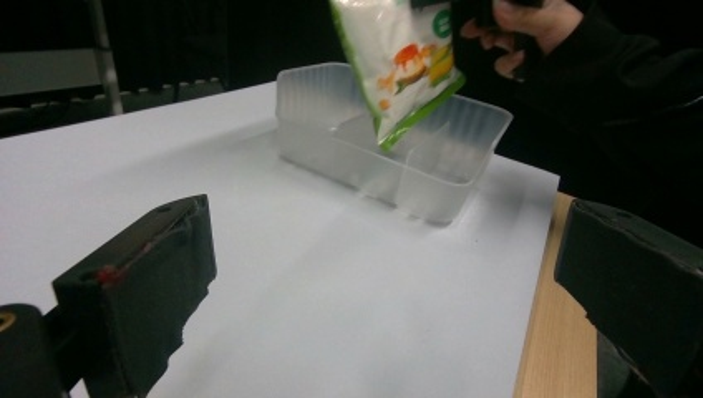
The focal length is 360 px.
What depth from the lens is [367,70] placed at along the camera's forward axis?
12.52 inches

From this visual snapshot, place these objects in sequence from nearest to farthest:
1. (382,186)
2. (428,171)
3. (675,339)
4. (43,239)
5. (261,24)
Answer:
(675,339) → (43,239) → (382,186) → (428,171) → (261,24)

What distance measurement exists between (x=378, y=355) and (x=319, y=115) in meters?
0.342

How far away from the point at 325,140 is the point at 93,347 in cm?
32.4

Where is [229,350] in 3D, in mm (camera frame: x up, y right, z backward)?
(-88, -71, -209)

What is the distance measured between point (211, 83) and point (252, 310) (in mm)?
2888

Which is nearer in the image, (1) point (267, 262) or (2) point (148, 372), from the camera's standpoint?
(2) point (148, 372)

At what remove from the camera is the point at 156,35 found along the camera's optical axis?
2313 millimetres

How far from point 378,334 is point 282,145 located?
246mm

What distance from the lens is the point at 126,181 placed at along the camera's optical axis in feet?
1.098

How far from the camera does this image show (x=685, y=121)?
29.7 cm

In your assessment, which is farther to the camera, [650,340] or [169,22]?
[169,22]

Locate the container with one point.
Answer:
(397,150)

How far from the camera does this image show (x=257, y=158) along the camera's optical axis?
41.2 centimetres

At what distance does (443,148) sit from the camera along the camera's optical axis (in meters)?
0.445

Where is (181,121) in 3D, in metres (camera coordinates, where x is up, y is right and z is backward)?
(0.100, -0.220, -0.463)

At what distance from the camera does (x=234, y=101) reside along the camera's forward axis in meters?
0.555

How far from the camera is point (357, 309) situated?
249 millimetres
